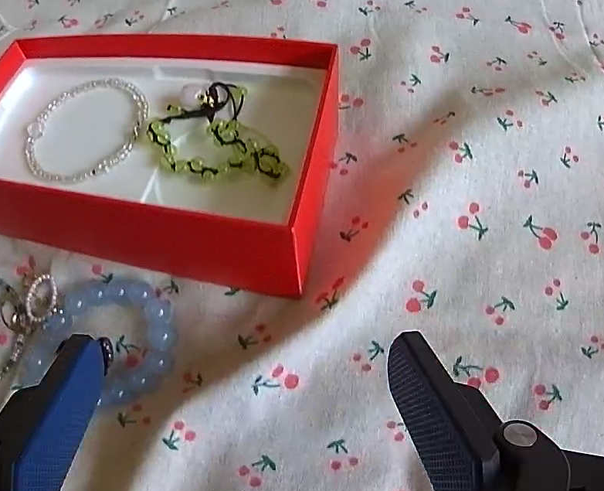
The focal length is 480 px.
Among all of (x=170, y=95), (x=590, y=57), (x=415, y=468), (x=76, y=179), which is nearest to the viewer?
(x=415, y=468)

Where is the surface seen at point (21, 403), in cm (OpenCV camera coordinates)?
(-5.4, 3.2, 7.8)

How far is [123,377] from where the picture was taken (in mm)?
190

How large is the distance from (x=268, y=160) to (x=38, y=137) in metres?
0.118

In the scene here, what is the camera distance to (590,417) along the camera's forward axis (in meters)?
0.161

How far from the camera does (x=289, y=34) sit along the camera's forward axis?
0.264 metres

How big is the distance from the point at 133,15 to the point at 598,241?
313mm

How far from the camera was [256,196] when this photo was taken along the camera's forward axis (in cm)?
17.9

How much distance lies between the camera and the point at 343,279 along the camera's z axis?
189mm

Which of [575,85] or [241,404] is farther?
[575,85]

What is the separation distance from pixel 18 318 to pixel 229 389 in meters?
0.115

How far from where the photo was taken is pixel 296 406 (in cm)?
17.7

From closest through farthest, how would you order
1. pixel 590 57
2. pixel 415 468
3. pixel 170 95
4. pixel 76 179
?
pixel 415 468 < pixel 76 179 < pixel 170 95 < pixel 590 57

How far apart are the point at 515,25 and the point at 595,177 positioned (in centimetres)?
11.5

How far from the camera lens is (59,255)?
211 mm

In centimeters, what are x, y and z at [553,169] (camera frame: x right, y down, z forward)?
(12.8, -3.6, 21.4)

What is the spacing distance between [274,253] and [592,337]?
14.3 cm

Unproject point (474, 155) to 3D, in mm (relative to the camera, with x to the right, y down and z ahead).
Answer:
(80, -40, 206)

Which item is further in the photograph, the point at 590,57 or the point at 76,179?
the point at 590,57

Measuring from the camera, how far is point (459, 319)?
189mm

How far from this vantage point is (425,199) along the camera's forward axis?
0.640 feet

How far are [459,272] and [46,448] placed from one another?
6.73 inches
